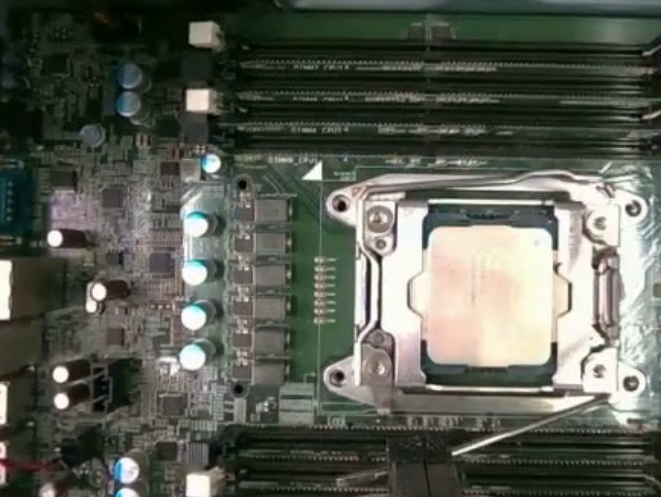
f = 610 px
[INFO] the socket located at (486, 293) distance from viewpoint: 18.3 cm.
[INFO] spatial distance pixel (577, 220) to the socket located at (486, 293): 3.7 cm.
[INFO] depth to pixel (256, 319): 19.3 cm.
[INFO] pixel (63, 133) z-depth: 20.4 cm.
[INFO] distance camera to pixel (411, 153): 19.2 cm.
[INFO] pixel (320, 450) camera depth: 19.5 cm.
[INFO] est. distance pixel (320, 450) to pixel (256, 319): 4.6 cm.
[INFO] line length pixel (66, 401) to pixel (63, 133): 8.5 cm.
